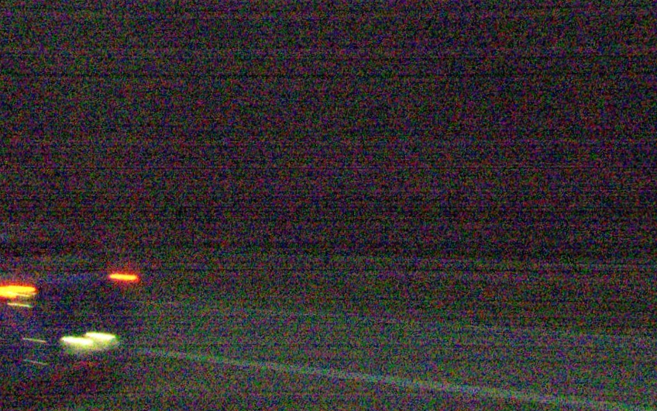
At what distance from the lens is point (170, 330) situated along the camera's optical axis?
5627 mm

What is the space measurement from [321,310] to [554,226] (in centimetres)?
1535

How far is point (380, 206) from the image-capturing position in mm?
20391

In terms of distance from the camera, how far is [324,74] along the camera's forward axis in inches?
812

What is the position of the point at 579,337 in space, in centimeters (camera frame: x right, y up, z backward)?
(308, -156, -960)

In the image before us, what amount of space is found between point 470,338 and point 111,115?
16380 millimetres

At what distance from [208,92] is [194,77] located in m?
0.64

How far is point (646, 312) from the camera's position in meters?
10.2

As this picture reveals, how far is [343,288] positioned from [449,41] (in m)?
13.0

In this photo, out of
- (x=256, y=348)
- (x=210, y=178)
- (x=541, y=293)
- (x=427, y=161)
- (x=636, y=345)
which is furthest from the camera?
(x=210, y=178)

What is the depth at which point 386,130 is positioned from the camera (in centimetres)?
2001

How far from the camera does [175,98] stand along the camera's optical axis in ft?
71.0

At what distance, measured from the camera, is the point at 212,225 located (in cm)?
2375

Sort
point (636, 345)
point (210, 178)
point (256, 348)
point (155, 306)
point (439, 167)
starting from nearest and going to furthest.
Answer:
point (155, 306), point (256, 348), point (636, 345), point (439, 167), point (210, 178)

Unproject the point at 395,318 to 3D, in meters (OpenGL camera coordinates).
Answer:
(0.96, -1.58, -11.19)

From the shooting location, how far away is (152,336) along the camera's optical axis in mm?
5424

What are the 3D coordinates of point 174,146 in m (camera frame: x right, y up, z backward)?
(-4.72, 1.71, -22.97)

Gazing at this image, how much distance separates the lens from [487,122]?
25.2m

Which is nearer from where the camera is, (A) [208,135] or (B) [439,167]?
(B) [439,167]

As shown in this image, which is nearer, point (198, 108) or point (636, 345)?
point (636, 345)

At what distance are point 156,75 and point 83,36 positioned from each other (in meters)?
4.97

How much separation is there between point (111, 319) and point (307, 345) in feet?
12.5

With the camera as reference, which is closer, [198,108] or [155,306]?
[155,306]
